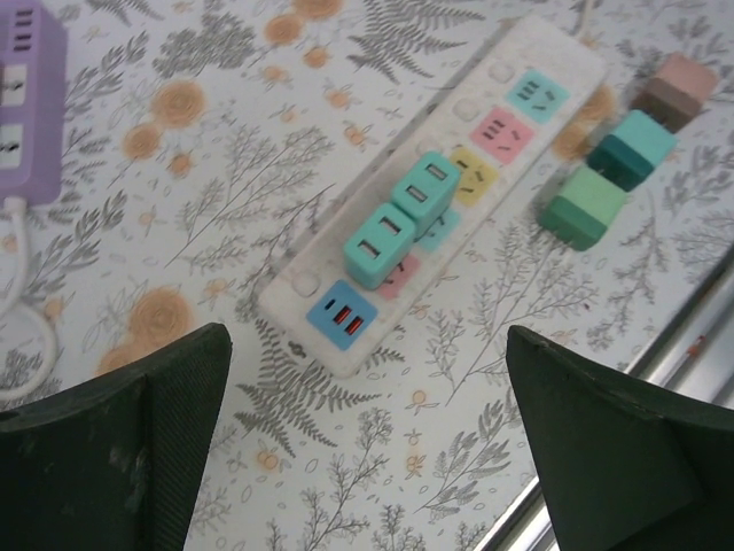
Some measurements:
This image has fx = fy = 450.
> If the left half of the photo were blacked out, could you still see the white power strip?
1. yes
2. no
1. yes
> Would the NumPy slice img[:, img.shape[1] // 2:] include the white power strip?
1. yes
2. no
1. yes
